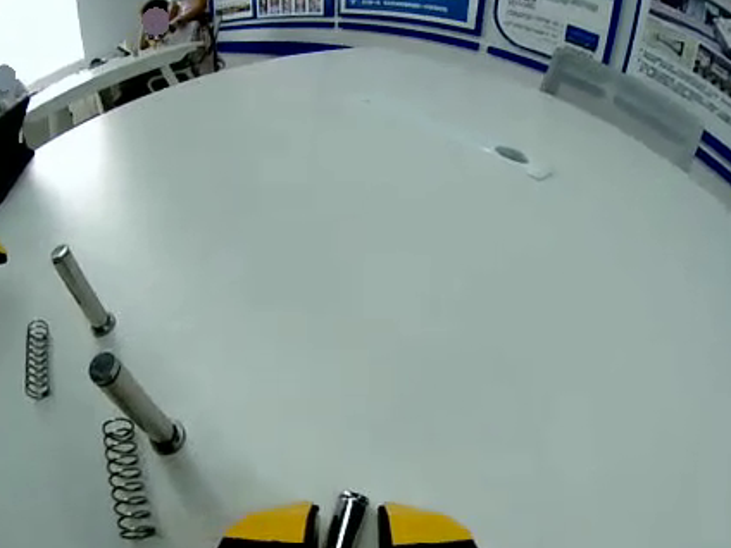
1. Can you see whether point (245, 88) or point (147, 131) is farther from the camera?
point (245, 88)
2. In this picture, how far from the camera is point (237, 333), in centimetres? Roughly is fine. Leave out the unit.
17
3. How far back from the lens is point (452, 507), in centimetres? Roughly is fine. Leave out the unit.
12
